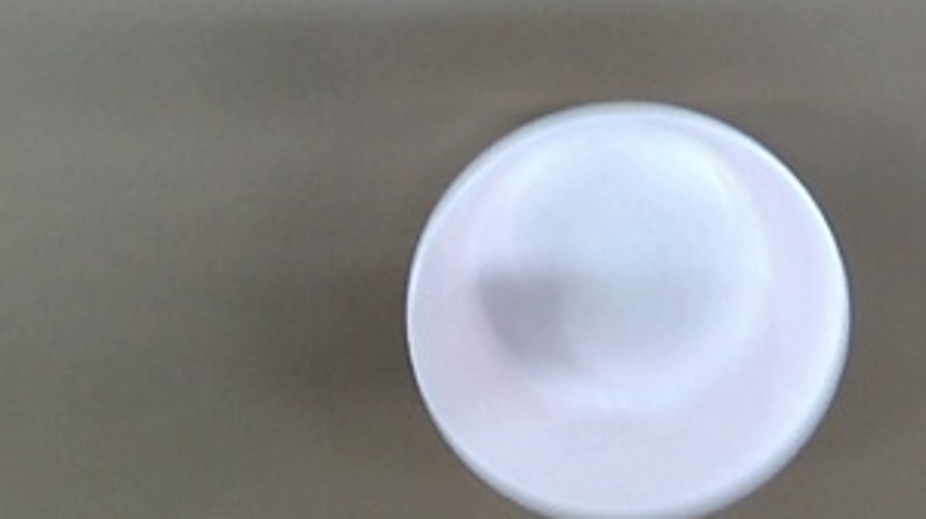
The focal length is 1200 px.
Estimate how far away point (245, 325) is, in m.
0.368
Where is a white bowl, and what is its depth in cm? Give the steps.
Position in the image: (625, 279)
Edge pixels: (408, 315), (847, 315)
Apparent span = 847 − 408 = 439 px
Physical span ≈ 12.2 cm
Distance = focal length × physical span ÷ apparent span = 1200 × 12.2 ÷ 439 = 33.3 cm
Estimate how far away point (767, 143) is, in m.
0.358
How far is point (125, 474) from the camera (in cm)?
37.8
